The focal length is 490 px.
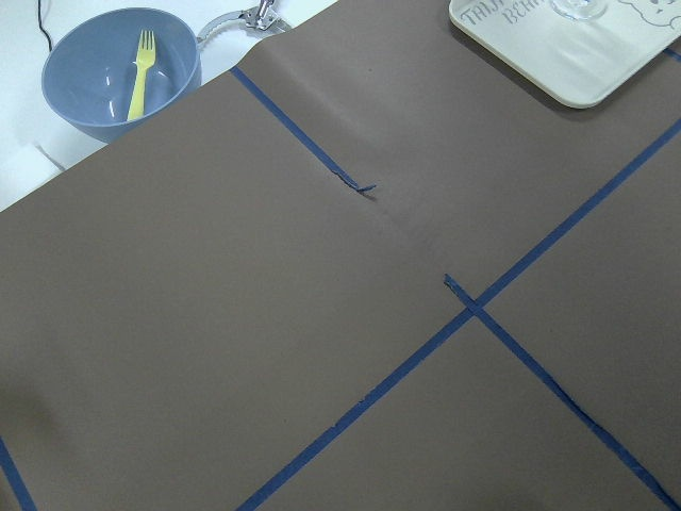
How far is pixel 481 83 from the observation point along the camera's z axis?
56.7 centimetres

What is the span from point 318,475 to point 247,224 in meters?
0.248

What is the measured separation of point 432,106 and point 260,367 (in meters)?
0.339

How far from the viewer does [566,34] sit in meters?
0.588

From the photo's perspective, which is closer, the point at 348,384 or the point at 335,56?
the point at 348,384

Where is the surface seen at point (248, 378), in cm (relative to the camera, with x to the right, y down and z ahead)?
(-8.3, 10.8, 44.3)

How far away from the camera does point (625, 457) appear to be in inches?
15.88

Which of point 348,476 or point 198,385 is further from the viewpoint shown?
point 198,385

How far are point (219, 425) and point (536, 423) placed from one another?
0.887ft

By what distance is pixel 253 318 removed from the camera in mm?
465

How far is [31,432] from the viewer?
1.418 feet

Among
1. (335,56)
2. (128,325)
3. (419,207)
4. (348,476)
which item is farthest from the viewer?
(335,56)

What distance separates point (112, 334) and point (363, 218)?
26.6cm

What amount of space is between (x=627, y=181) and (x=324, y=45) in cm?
37.4

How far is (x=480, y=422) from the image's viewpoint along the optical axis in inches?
16.52

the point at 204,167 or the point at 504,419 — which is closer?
the point at 504,419

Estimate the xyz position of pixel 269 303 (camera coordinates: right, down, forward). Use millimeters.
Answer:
(-68, 43, 471)

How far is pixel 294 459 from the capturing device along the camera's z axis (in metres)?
0.415

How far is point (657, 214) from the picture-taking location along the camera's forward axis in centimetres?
49.0

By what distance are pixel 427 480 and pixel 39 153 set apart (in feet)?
2.097

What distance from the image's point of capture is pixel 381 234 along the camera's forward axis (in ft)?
1.624

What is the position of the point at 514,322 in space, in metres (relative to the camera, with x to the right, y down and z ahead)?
(0.159, 0.058, 0.453)

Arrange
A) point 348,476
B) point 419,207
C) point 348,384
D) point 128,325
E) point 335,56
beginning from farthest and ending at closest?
point 335,56
point 419,207
point 128,325
point 348,384
point 348,476
